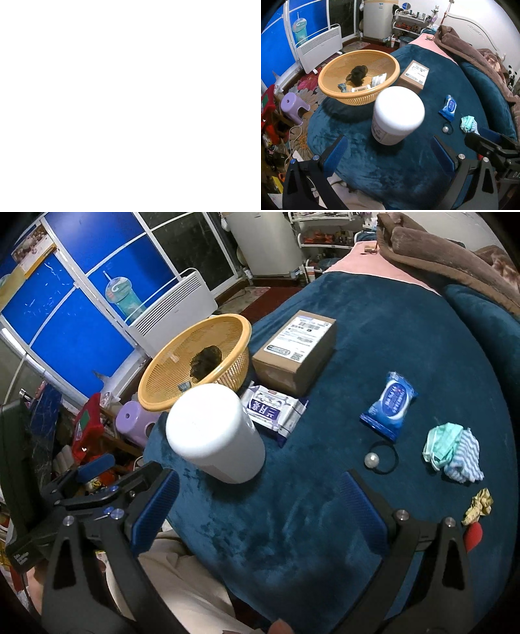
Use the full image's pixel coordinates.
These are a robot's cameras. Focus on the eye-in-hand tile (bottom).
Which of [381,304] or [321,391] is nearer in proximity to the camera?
[321,391]

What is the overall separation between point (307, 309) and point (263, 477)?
454 mm

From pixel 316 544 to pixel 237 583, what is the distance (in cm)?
14.1

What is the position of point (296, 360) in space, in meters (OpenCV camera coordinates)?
(0.060, -0.089, 0.293)

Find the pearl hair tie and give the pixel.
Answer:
(381,457)

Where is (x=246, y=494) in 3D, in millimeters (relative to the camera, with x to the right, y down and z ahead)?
(-17, 118, 296)

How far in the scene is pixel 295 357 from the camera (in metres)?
0.30

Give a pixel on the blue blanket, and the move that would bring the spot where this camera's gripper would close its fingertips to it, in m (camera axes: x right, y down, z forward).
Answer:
(373, 342), offset (0.261, -0.207, 0.238)

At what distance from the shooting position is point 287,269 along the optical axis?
1.34 meters

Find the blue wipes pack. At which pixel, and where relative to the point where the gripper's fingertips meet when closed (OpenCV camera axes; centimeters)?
[389, 406], offset (20.7, -5.4, 13.6)

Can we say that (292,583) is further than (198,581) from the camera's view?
No

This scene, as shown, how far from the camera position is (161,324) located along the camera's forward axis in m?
1.23

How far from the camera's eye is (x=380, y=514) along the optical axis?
0.07 metres

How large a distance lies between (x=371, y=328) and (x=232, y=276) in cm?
192.9

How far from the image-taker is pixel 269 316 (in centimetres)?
53.6

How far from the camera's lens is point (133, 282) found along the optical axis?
105.4 cm

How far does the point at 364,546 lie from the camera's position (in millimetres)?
207

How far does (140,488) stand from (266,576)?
23.3cm

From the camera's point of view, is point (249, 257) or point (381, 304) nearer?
point (381, 304)

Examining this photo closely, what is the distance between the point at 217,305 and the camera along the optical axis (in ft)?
5.58
